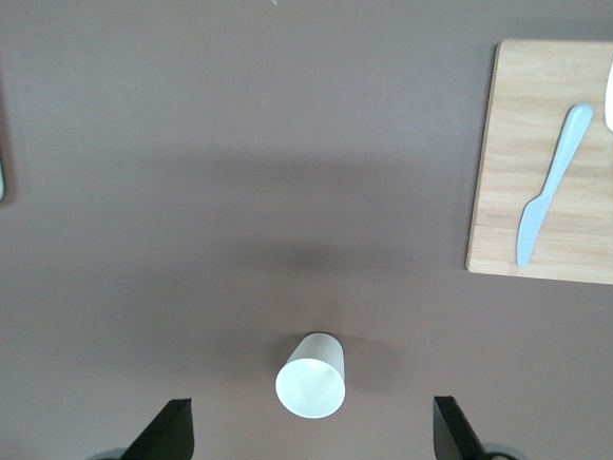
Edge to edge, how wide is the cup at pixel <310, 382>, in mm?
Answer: 73 millimeters
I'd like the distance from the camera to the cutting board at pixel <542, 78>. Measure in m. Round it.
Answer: 0.40 meters
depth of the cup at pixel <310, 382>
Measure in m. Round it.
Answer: 0.45 meters
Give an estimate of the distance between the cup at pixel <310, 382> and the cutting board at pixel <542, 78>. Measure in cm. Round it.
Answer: 40 centimeters
